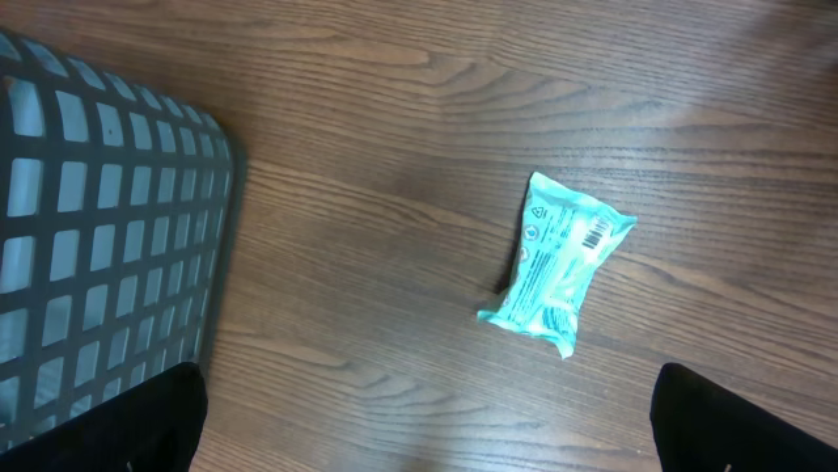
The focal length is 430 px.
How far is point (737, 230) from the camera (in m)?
0.33
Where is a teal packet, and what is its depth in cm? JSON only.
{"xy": [574, 230], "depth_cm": 32.6}
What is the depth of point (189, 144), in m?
0.29
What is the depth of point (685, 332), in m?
0.34
